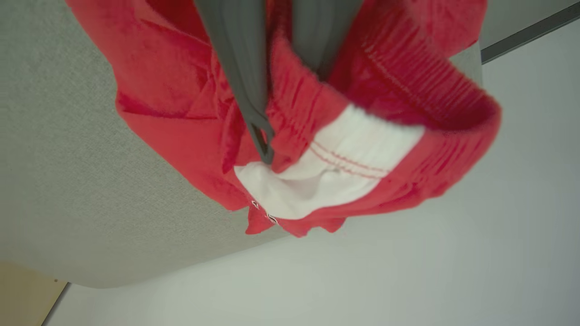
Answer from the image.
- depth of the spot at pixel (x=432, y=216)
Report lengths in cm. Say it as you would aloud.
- Thirty-one centimetres.
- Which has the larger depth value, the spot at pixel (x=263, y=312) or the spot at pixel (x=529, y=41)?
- The spot at pixel (x=529, y=41).
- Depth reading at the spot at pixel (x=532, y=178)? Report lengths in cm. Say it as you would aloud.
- Twenty-eight centimetres.
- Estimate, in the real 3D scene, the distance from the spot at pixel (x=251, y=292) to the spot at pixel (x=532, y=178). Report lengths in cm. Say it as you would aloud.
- Forty-four centimetres.
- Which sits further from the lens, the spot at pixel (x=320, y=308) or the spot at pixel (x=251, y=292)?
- The spot at pixel (x=251, y=292).
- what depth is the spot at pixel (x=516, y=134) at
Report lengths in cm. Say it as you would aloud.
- Thirty-four centimetres.
